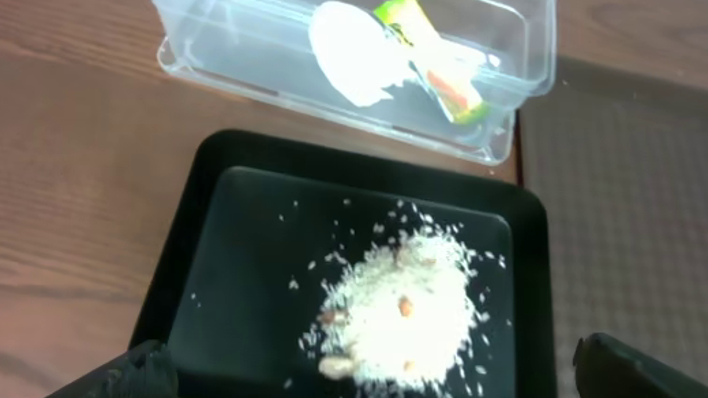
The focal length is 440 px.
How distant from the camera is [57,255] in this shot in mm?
319

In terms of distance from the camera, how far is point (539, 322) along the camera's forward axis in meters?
0.321

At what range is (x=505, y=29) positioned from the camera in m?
0.413

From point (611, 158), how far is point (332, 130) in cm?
27.5

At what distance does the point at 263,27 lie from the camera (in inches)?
13.08

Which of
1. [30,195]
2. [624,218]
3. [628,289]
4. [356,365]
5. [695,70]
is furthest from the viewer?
[695,70]

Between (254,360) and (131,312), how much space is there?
91 millimetres

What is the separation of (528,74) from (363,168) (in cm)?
15.4

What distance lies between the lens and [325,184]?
368 mm

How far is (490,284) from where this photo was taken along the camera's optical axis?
1.149 ft

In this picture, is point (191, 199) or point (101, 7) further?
point (101, 7)

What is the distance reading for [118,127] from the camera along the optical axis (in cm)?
36.9

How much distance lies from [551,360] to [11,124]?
1.469 feet

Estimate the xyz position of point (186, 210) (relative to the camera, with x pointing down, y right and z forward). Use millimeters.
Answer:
(8, -117, 315)

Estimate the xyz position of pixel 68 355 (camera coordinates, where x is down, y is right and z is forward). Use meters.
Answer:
(0.102, -0.185, 0.292)

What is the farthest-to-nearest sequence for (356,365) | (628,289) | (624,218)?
(624,218) → (628,289) → (356,365)

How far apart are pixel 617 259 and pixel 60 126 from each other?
1.574 ft

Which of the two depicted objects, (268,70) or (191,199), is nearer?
(191,199)

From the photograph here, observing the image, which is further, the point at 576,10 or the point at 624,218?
the point at 576,10

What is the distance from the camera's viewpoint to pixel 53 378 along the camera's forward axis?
285 millimetres

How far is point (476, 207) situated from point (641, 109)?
0.807 ft

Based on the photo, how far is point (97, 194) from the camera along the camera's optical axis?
0.342 m

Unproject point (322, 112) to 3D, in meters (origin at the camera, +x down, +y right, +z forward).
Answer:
(-0.077, -0.028, 0.399)
